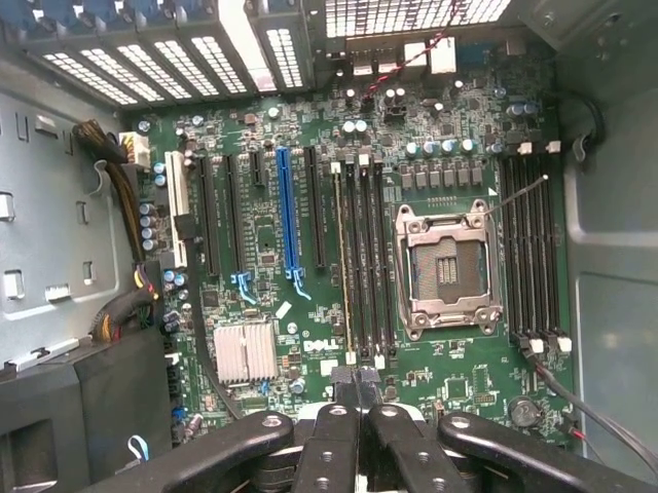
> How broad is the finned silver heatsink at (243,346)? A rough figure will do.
around 4cm
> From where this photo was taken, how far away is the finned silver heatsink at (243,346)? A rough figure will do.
around 31cm
